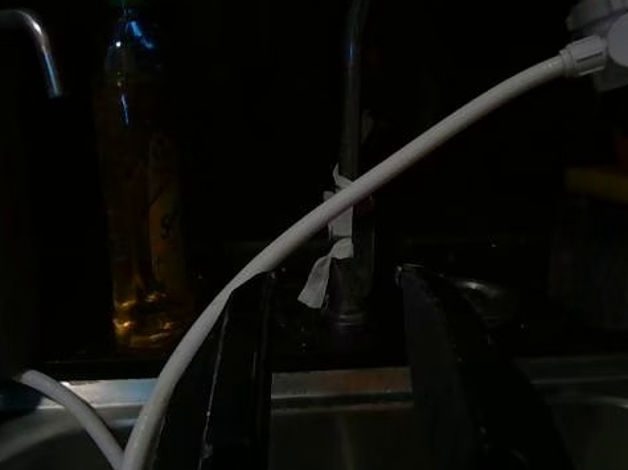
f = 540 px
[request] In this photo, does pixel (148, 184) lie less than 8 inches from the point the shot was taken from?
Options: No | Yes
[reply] No
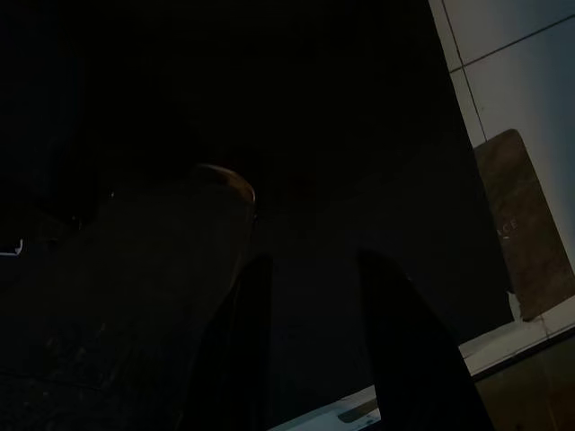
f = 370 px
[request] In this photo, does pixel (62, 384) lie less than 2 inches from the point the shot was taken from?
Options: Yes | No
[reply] No
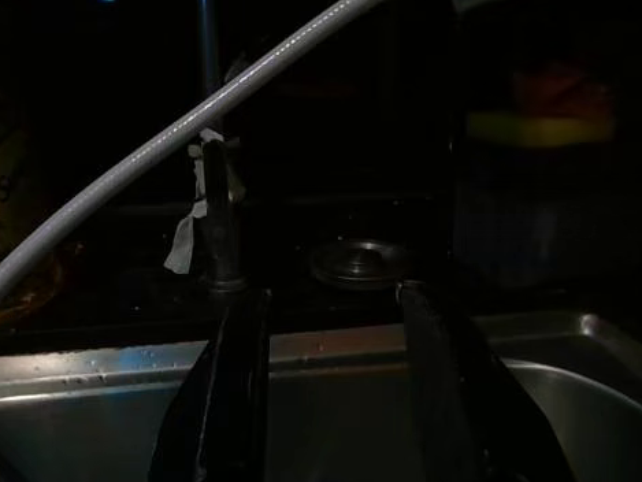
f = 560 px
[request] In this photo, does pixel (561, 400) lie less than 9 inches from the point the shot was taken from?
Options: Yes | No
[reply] No
